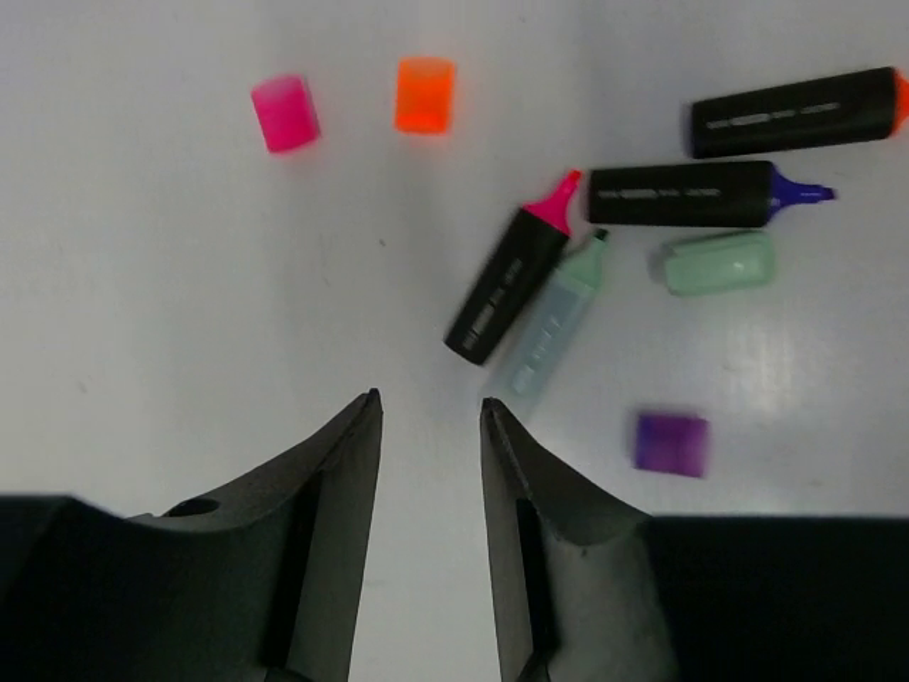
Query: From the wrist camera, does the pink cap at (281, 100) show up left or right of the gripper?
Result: left
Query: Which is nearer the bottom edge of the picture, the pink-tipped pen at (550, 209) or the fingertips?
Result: The fingertips.
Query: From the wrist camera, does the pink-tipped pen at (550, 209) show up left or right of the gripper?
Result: right
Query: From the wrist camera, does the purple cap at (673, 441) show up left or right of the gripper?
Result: right
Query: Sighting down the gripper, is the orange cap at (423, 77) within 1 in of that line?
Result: Yes.
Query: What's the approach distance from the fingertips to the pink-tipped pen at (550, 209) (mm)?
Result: 126
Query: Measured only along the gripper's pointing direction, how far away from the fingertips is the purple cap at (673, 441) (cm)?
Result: 4.4
